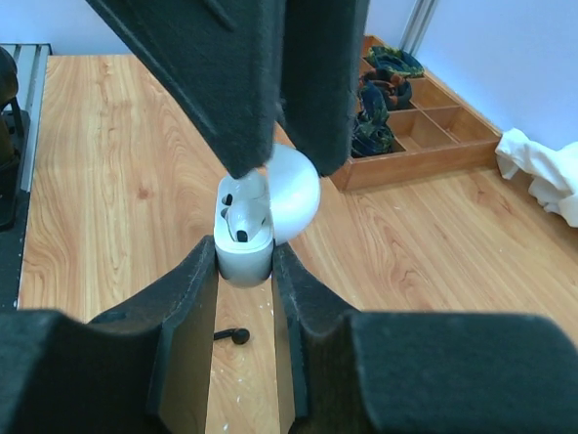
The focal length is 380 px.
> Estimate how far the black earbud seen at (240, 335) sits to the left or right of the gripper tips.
0.5 inches to the left, approximately.
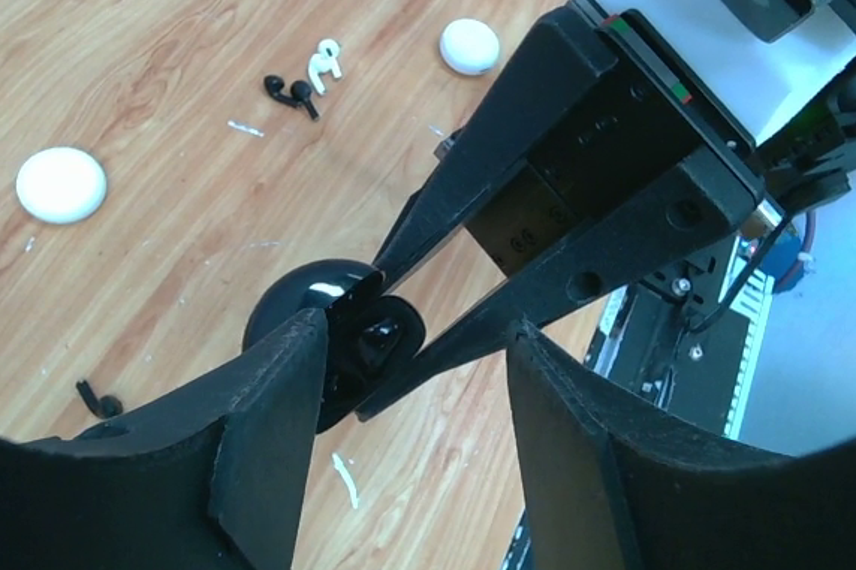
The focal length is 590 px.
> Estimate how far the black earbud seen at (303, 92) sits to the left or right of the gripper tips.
3.4 inches to the left, approximately.
